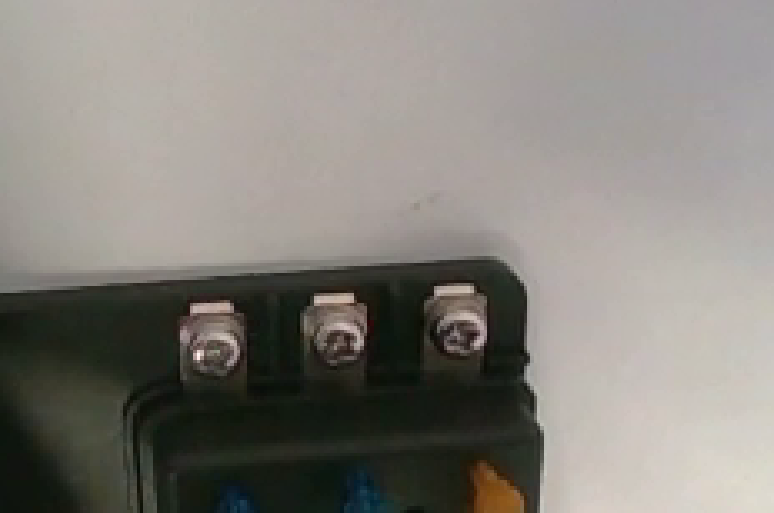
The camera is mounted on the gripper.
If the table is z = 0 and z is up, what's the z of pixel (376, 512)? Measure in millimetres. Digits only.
17
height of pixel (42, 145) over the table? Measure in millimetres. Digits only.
0
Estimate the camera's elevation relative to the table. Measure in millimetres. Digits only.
148
